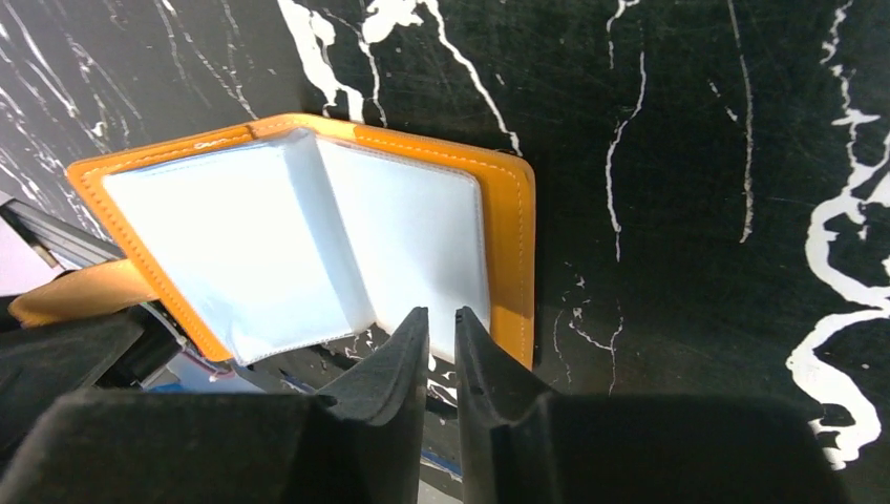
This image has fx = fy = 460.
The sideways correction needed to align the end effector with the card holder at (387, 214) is 1.7cm left.
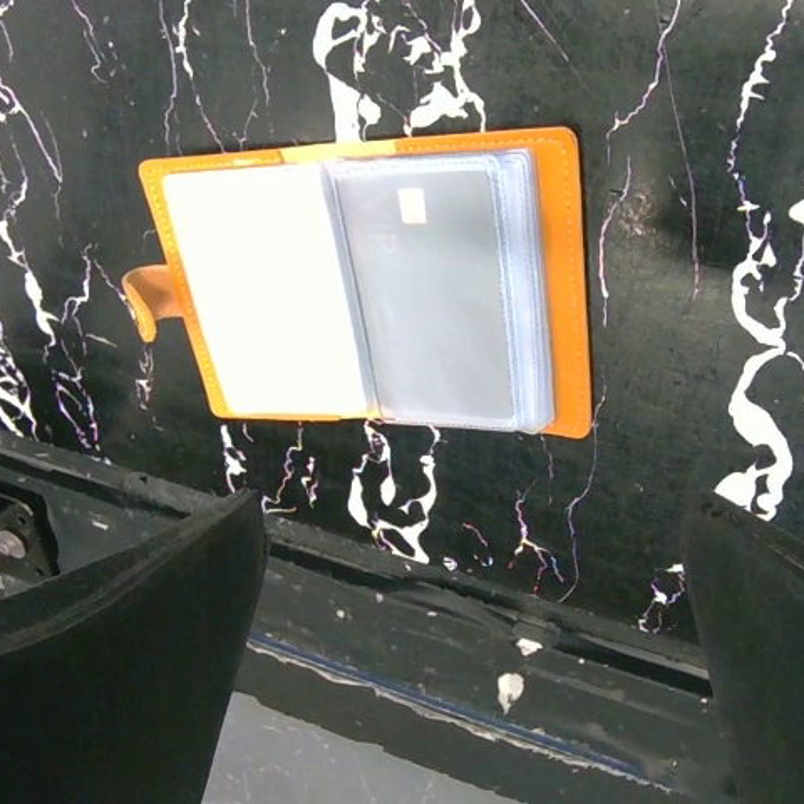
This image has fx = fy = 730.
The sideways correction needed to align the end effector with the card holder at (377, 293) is 3.2cm left.
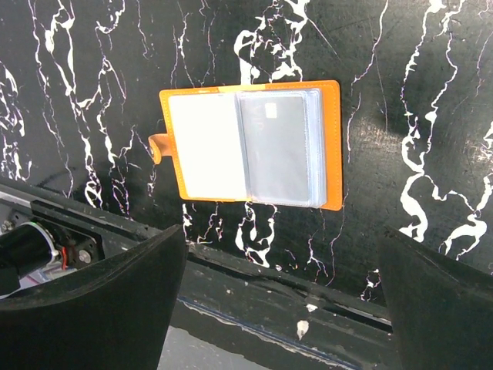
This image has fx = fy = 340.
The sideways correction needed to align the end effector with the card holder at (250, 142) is 2.4cm left.
